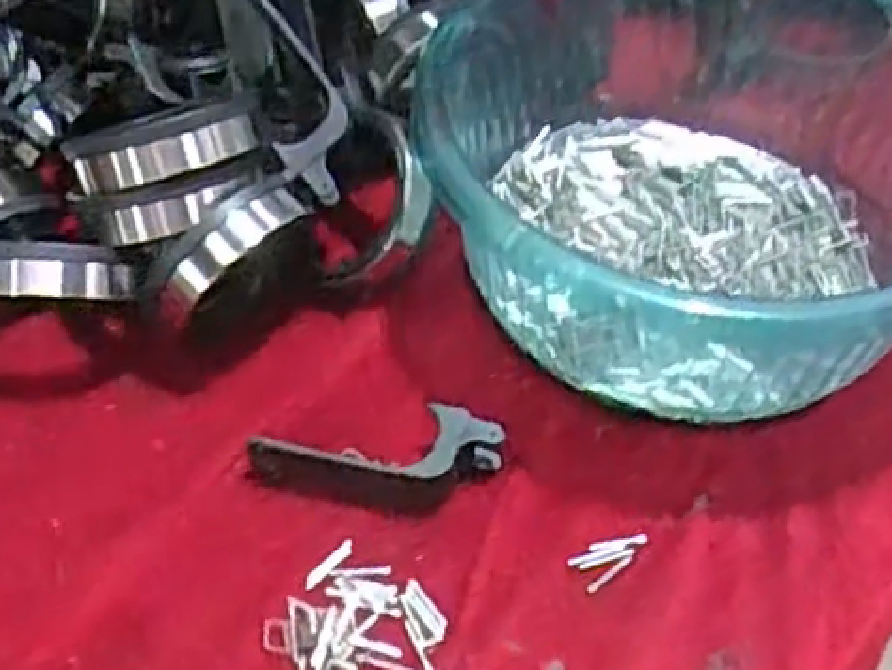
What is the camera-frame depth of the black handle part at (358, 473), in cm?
40.9
